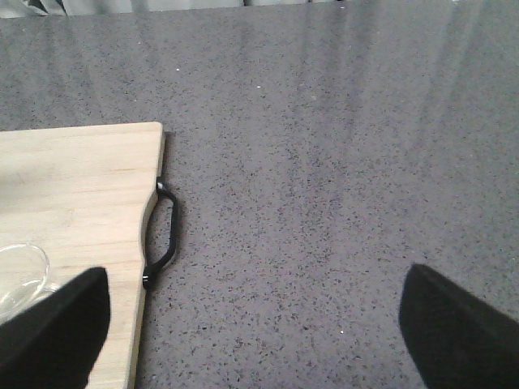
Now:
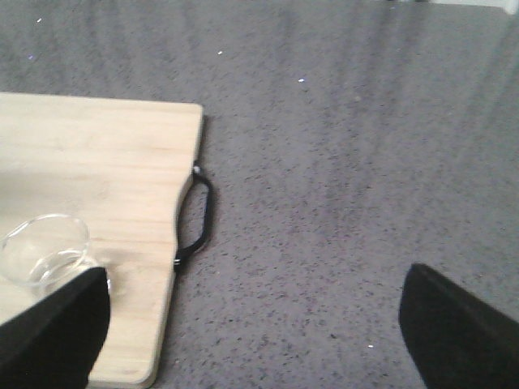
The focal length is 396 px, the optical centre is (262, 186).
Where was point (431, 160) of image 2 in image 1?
[388, 147]
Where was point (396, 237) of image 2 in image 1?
[360, 225]
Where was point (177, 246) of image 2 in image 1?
[144, 263]
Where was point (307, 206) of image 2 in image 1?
[272, 206]
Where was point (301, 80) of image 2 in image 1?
[258, 87]
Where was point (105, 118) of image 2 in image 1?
[65, 147]
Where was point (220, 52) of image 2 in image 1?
[177, 69]
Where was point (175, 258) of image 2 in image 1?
[143, 275]
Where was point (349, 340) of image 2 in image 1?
[321, 331]
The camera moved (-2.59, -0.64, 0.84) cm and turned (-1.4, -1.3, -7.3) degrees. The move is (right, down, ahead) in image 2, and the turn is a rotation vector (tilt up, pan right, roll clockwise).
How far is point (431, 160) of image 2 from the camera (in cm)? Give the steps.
In image 1: (388, 147)
Lens distortion: small
With the camera's turn undone = (388, 147) rotated by (1.4, 1.3, 7.3) degrees = (403, 154)
Parallax in x = 403 - 431 = -28 px
Pixels from centre = 403 - 262 = 141 px
Depth = (focal length * move right - pixels from centre * move ahead) / parallax = (396 * (-2.59) - 141 * 0.84) / (-28) = (-1025.64 - 118.44) / (-28) = -1144.08 / (-28) = 40.9 cm
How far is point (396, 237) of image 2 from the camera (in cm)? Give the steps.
In image 1: (360, 225)
Lens distortion: small
With the camera's turn undone = (360, 225) rotated by (1.4, 1.3, 7.3) degrees = (364, 228)
Parallax in x = 364 - 396 = -32 px
Pixels from centre = 364 - 262 = 102 px
Depth = (focal length * move right - pixels from centre * move ahead) / parallax = (396 * (-2.59) - 102 * 0.84) / (-32) = (-1025.64 - 85.68) / (-32) = -1111.32 / (-32) = 34.7 cm
